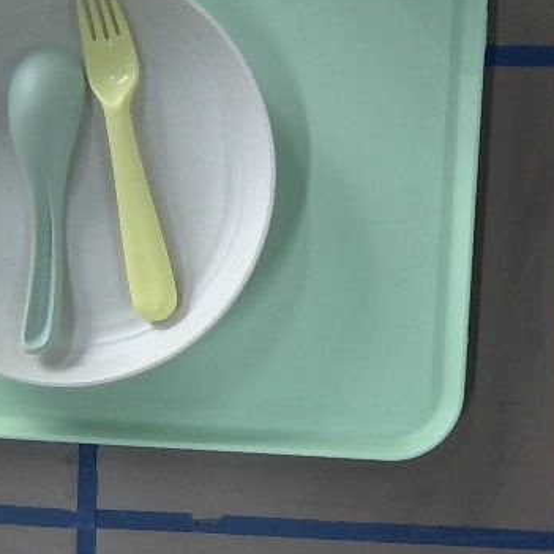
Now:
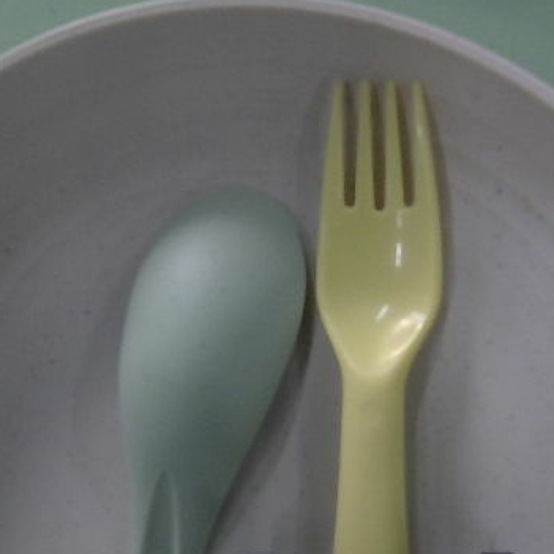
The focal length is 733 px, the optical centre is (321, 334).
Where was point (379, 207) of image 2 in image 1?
[107, 38]
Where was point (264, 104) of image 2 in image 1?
[50, 2]
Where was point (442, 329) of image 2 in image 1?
[145, 86]
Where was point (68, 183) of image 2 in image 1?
out of view
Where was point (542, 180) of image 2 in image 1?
[163, 12]
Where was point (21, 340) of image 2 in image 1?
out of view
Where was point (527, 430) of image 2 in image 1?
[188, 122]
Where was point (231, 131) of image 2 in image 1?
[39, 16]
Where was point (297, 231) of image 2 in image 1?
[77, 56]
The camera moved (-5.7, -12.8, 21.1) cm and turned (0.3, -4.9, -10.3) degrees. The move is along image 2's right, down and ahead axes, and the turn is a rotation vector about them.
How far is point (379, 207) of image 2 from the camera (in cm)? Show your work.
Same point in image 1: (107, 38)
Lens distortion: small
With the camera's turn undone = (107, 38) rotated by (-0.3, 4.9, 10.3) degrees = (228, 20)
Disparity in y = 20 - 207 = -187 px
Pixels from centre = 20 - 334 = -314 px
Depth = (focal length · move down - pixels from centre · move ahead) / disparity = (733 · (-12.8) - (-314) · 21.1) / (-187) = (-9382.4 - (-6625.4)) / (-187) = -2757 / (-187) = 14.7 cm
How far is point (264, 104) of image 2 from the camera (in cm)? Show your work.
Same point in image 1: (50, 2)
Lens distortion: small
With the camera's turn undone = (50, 2) rotated by (-0.3, 4.9, 10.3) degrees = (180, -22)
Disparity in y = -22 - 104 = -126 px
Pixels from centre = -22 - 334 = -356 px
Depth = (focal length · move down - pixels from centre · move ahead) / disparity = (733 · (-12.8) - (-356) · 21.1) / (-126) = (-9382.4 - (-7511.6)) / (-126) = -1870.8 / (-126) = 14.8 cm
